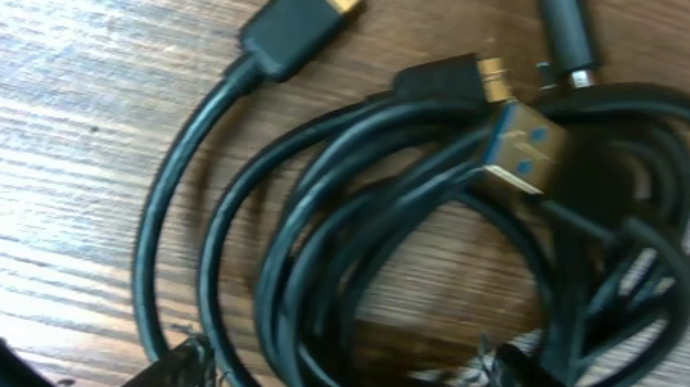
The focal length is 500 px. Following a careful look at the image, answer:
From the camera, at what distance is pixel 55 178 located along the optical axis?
127 millimetres

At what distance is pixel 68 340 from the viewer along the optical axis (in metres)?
0.14

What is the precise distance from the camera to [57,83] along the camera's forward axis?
120 millimetres

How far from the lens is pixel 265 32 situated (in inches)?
4.27

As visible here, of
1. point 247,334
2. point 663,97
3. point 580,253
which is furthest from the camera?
point 247,334

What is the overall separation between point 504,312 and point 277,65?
0.315 feet

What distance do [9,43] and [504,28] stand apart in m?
0.12

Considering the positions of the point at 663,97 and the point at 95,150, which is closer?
the point at 663,97

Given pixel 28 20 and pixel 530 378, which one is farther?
pixel 28 20

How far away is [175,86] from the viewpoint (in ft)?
0.40

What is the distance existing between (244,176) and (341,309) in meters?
0.04

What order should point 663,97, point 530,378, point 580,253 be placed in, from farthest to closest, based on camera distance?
point 580,253
point 663,97
point 530,378

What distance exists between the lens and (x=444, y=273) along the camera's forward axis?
0.14 meters

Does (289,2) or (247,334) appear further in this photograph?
(247,334)

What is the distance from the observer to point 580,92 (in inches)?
3.90

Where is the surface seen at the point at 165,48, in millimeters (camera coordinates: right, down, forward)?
(-42, -34, 118)

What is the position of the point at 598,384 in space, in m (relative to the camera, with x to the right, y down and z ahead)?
(0.073, 0.055, 0.139)

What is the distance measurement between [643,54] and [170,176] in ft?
0.40

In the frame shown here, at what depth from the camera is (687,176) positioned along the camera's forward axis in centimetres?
11.1

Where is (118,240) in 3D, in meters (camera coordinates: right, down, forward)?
(-0.060, 0.013, 0.133)

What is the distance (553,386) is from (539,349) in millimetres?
55

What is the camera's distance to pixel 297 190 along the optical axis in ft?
0.36
